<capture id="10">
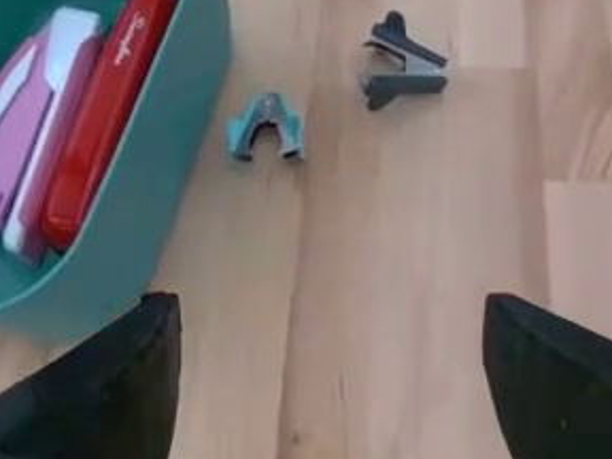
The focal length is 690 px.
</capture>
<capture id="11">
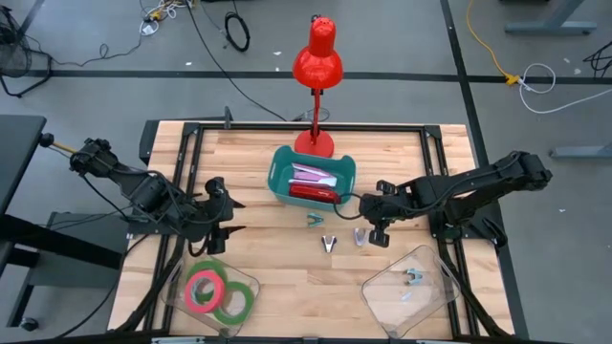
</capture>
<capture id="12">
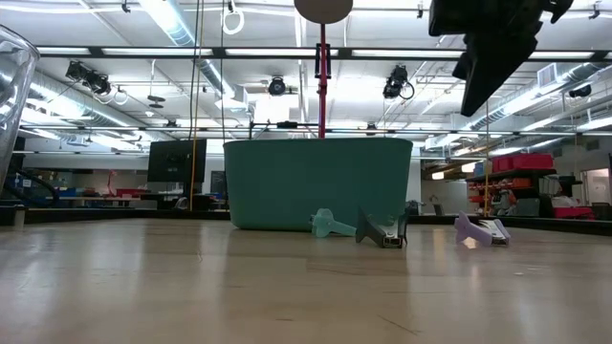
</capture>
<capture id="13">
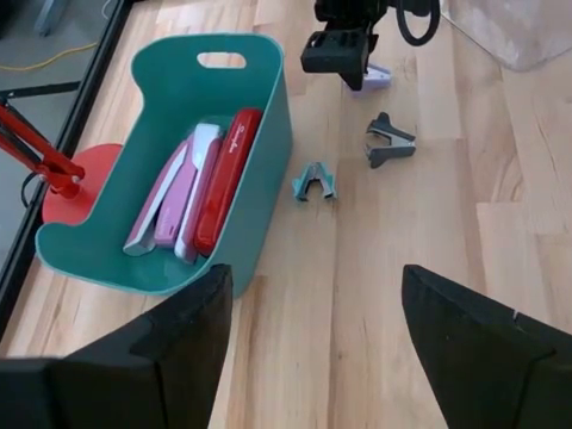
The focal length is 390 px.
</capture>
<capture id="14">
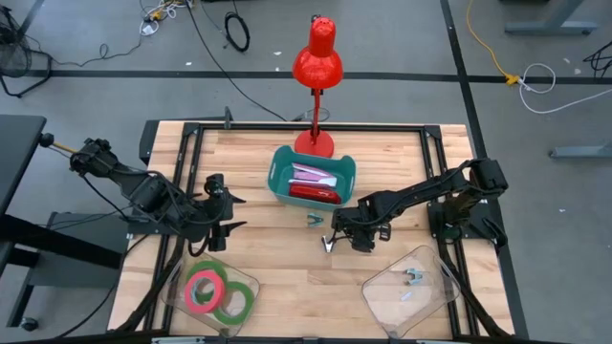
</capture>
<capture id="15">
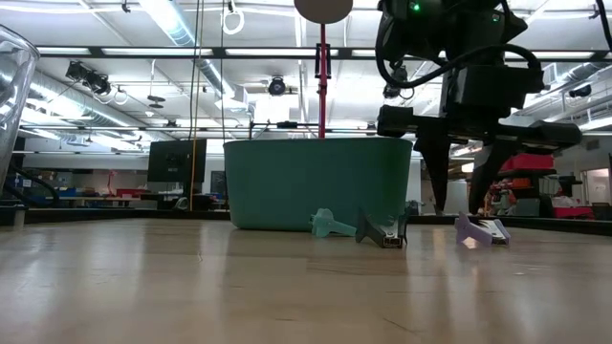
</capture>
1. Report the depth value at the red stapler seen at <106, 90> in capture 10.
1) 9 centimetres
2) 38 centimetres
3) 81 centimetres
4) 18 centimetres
2
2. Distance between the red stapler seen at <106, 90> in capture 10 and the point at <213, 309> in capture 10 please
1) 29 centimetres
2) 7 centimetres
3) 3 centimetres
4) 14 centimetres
4
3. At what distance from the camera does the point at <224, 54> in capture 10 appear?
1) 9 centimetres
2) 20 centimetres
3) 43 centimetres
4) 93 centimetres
3
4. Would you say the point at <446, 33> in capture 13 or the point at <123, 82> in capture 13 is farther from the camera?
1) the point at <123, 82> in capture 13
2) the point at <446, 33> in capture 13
1
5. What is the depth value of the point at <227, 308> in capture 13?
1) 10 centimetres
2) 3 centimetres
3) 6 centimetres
1
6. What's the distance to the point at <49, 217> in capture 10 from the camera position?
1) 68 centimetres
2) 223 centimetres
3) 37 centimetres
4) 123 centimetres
3
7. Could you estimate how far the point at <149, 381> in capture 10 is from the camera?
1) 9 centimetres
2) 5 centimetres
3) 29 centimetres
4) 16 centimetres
1
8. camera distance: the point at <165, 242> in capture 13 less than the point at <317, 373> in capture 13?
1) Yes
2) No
2
